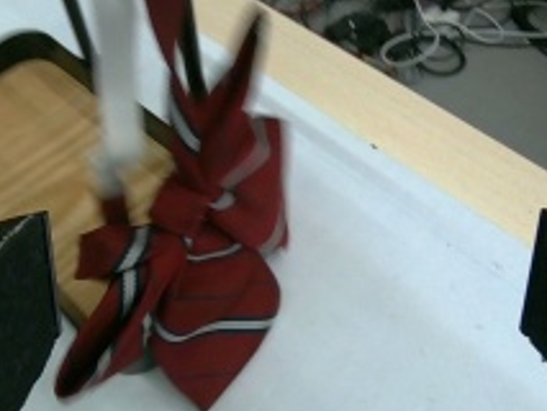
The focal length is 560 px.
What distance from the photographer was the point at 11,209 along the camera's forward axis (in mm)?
264

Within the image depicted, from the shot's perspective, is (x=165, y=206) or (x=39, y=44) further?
(x=39, y=44)

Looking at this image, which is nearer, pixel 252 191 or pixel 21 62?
pixel 252 191

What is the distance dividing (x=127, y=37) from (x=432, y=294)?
0.188 metres

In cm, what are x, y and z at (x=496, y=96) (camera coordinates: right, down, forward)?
(49.9, -24.5, 129.9)

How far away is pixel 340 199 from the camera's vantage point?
0.950ft

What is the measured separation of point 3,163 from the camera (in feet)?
0.921

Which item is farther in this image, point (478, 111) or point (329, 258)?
point (478, 111)

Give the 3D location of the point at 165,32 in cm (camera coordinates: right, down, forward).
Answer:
(-2.5, -3.9, 12.5)

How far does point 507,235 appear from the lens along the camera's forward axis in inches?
11.08

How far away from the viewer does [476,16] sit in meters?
1.447

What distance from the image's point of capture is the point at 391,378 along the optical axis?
0.775ft

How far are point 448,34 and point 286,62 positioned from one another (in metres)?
1.168

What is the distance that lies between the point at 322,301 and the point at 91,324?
0.123 meters

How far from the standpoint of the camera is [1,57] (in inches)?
12.29

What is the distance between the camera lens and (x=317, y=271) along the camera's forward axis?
0.265 metres

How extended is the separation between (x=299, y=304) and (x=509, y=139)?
110.5 cm

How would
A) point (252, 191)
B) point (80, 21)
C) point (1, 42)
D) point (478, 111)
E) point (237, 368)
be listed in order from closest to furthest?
point (252, 191) → point (237, 368) → point (80, 21) → point (1, 42) → point (478, 111)

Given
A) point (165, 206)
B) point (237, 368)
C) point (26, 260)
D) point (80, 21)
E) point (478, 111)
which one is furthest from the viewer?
point (478, 111)

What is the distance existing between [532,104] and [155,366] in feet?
4.138

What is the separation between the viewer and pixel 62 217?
0.864ft

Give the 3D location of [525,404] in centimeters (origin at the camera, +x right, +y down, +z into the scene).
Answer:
(10.2, 8.1, 23.3)

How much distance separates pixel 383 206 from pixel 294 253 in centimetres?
5.4
